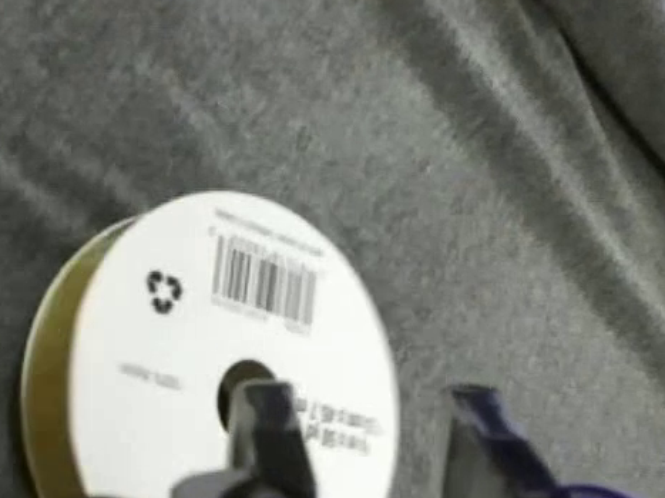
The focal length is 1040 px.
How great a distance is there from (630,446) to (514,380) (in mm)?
65

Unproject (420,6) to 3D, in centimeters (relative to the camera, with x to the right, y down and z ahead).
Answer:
(2.7, -7.6, 34.6)

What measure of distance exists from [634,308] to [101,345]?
239mm

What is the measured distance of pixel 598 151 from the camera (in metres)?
0.391

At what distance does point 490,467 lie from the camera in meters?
0.154

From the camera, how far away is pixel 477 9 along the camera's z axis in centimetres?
37.0

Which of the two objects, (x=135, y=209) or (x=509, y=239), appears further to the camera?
(x=509, y=239)

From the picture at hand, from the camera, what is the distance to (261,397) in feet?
0.529

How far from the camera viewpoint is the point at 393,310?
0.315 m

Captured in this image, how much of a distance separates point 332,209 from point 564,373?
4.37 inches

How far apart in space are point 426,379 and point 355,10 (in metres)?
0.114

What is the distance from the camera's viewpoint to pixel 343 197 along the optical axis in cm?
31.0

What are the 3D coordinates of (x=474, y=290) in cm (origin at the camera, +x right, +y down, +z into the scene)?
(4.4, 1.4, 34.1)

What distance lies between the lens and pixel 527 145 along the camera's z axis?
1.204 feet

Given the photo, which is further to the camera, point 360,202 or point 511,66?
point 511,66

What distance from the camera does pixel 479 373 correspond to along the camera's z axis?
33.4cm

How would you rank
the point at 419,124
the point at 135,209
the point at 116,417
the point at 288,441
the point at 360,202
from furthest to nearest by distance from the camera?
the point at 419,124, the point at 360,202, the point at 135,209, the point at 116,417, the point at 288,441
